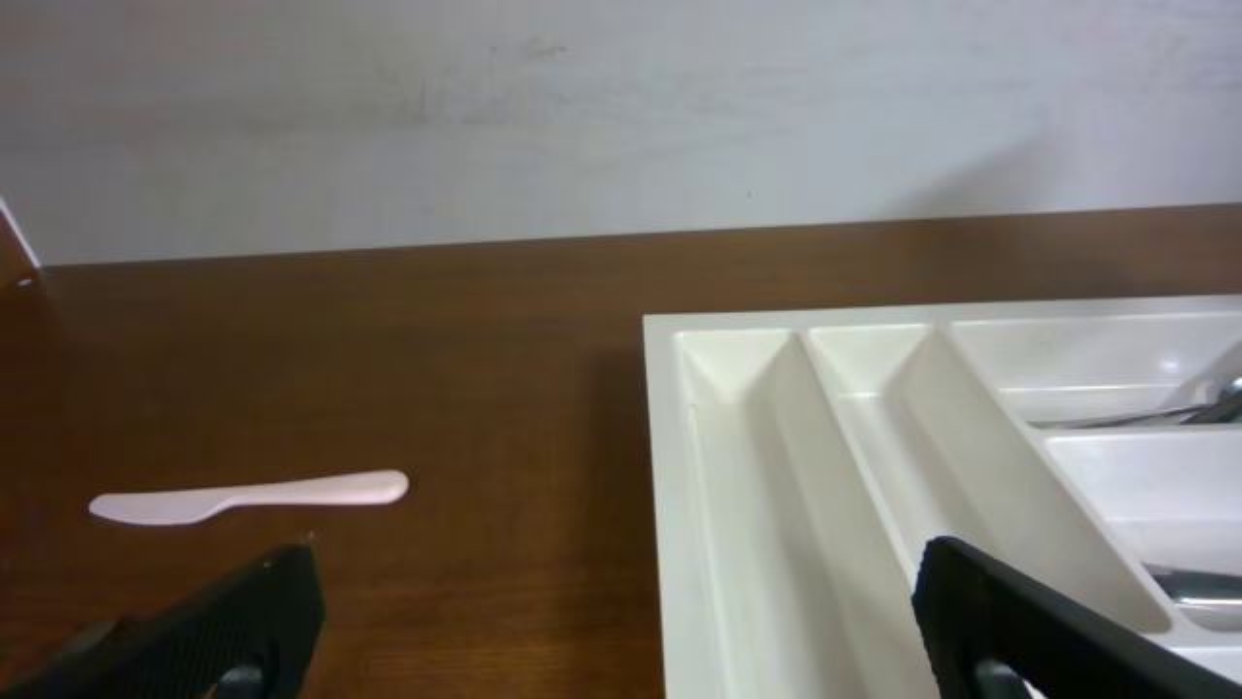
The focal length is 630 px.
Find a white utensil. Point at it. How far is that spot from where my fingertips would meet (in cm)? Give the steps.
Where the fingertips would meet: at (617, 574), depth: about 9.5 cm
White utensil: at (377, 486), depth: about 34.1 cm
Forward = object depth - fingertip depth = 34.1 - 9.5 = 24.6 cm
Right of the fingertips: about -13.3 cm
Down from the fingertips: about 3.9 cm
Distance = sqrt(forward^2 + right^2 + down^2) = sqrt(24.6^2 + (-13.3)^2 + 3.9^2) = 28.2 cm
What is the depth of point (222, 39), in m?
0.518
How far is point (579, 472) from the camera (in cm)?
35.0
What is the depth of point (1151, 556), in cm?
28.7
